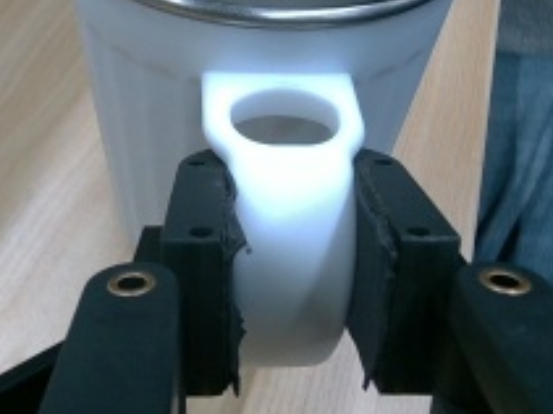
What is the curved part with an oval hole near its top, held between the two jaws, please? A handle
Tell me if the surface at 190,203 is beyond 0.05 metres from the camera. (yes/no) yes
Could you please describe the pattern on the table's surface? The table has a light wood-grain pattern.
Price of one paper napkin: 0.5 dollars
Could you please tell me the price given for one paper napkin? The price given for one paper napkin is 0.5 dollars.
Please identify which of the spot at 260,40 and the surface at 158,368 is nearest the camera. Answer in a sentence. The surface at 158,368 is nearer.
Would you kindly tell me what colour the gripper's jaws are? The gripper's jaws are black.
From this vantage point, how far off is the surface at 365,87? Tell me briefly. About 0.117 metres.
